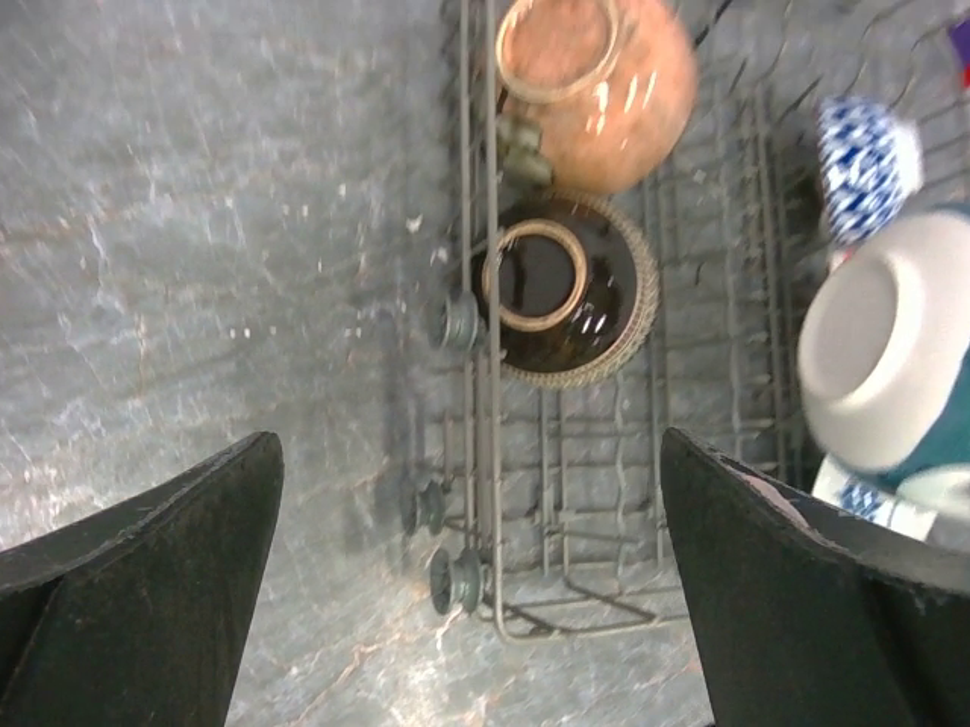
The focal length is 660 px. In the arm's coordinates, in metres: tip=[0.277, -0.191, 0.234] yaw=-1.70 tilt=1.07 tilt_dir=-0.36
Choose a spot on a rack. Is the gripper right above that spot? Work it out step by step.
Rack: pixel (540, 496)
Where the gripper would land: (310, 456)
Gap right in the picture ≈ 0.140 m
Gap up in the picture ≈ -0.025 m
Picture right, in the arm's axes = (cos(yaw), sin(yaw)) = (cos(-1.70), sin(-1.70)) = (-0.129, -0.992)
Picture up, in the arm's axes = (-sin(yaw), cos(yaw)) = (0.992, -0.129)
Move = gap right × picture right + gap up × picture up = 0.140 × (-0.129, -0.992) + (-0.025) × (0.992, -0.129) = (-0.043, -0.136) m
Target = tip + move = (0.277, -0.191) + (-0.043, -0.136) = (0.234, -0.327) m
Distance to move = √((-0.043)² + (-0.136)²) = 0.143 m
Lined up (within 0.02 m)? 0.143 ≥ 0.02, so no
